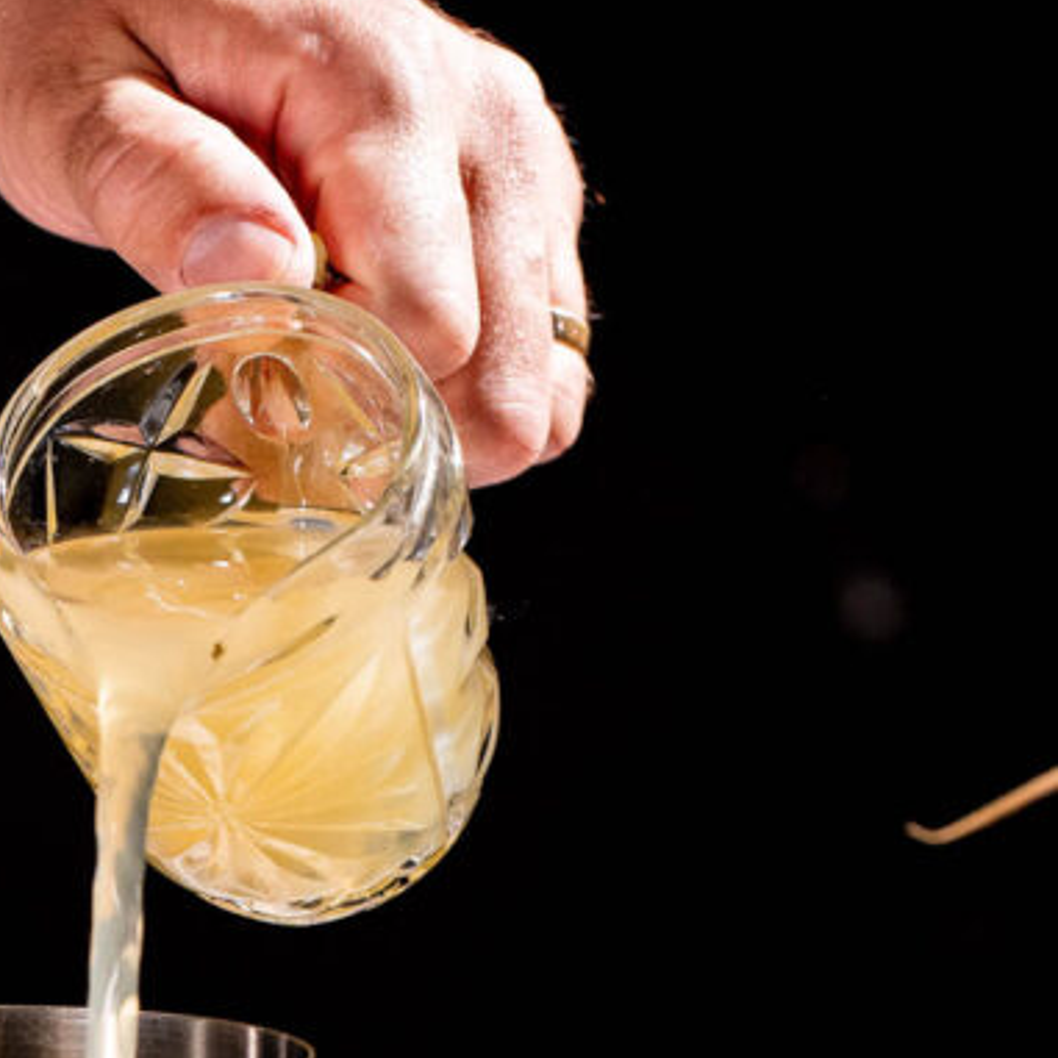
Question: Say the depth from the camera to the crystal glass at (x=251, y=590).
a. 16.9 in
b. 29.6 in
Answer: b. 29.6 in

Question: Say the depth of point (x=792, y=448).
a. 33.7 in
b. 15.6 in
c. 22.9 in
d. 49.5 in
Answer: d. 49.5 in

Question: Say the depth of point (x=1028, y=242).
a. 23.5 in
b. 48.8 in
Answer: b. 48.8 in

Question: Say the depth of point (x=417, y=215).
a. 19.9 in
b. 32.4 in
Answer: b. 32.4 in

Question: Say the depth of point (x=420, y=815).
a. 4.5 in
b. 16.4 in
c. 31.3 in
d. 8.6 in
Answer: c. 31.3 in

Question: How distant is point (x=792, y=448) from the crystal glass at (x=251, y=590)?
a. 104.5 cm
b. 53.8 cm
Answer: b. 53.8 cm

